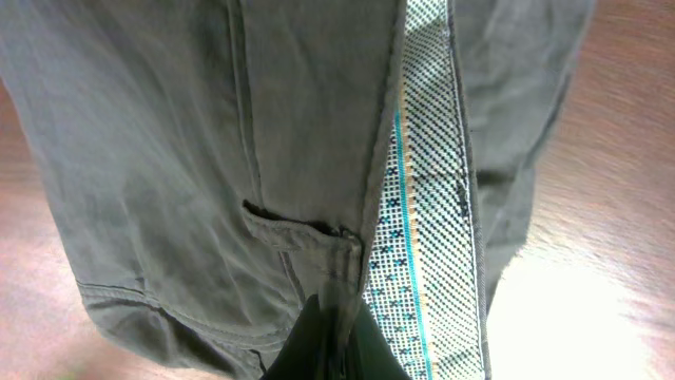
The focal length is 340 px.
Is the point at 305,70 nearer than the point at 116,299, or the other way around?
the point at 305,70

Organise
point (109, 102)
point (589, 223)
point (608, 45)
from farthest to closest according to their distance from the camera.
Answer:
point (109, 102)
point (589, 223)
point (608, 45)

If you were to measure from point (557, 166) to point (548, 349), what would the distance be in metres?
0.114

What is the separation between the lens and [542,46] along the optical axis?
0.154m

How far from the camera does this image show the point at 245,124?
0.628 ft

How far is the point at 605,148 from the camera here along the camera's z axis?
160 mm

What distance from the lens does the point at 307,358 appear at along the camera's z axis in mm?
60

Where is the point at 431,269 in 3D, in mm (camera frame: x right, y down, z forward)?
(42, 35, 149)

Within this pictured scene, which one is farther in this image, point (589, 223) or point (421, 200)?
point (589, 223)

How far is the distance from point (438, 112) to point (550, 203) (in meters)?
0.079

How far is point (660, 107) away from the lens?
0.492 ft

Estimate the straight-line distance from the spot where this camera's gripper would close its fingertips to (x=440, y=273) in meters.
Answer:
0.071

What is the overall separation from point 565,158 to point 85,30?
0.896 ft

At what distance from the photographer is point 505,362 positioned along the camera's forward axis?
0.211 metres

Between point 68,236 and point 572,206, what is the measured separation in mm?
336

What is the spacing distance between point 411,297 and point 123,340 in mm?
254

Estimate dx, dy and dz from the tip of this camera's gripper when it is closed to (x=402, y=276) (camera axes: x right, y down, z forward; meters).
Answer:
(0.030, 0.003, 0.056)

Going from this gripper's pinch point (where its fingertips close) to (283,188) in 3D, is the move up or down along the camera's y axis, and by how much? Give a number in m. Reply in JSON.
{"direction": "up", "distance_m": 0.035}

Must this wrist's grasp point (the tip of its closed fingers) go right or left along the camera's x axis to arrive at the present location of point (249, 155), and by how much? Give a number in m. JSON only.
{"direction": "left", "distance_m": 0.048}

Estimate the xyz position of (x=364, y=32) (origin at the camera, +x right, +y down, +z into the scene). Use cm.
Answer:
(1.4, -7.5, 16.2)

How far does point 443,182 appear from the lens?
0.147 metres

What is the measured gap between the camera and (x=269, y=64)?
0.591ft

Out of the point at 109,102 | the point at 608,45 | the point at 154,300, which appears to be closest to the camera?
the point at 608,45

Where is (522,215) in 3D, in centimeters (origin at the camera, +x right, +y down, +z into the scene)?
(9.9, 1.4, 17.9)

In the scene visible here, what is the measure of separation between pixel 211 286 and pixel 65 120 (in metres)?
0.146

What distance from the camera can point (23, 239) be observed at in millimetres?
271

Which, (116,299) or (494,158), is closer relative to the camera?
(494,158)
